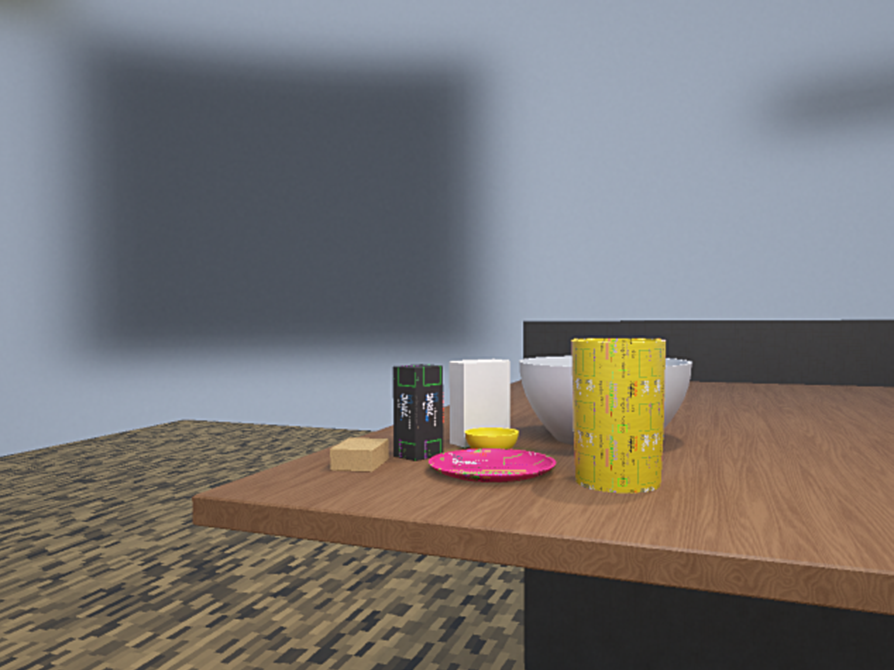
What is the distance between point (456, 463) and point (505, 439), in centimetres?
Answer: 7.9
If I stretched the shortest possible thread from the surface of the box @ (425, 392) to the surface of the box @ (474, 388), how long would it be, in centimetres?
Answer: 5.1
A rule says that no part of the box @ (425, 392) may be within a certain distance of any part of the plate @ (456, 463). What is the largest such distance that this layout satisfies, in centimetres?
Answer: 3.0
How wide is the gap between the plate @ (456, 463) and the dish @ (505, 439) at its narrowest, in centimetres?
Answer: 0.8
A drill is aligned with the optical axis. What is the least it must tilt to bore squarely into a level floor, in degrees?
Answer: 88
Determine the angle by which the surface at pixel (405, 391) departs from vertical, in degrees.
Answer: 0
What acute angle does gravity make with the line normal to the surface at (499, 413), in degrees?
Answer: 90
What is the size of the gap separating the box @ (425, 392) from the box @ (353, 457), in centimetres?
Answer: 1.3
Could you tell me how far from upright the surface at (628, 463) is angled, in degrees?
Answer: 2
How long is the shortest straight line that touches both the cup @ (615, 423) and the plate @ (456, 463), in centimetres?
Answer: 2.4
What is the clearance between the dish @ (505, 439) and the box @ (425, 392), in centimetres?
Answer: 3.0
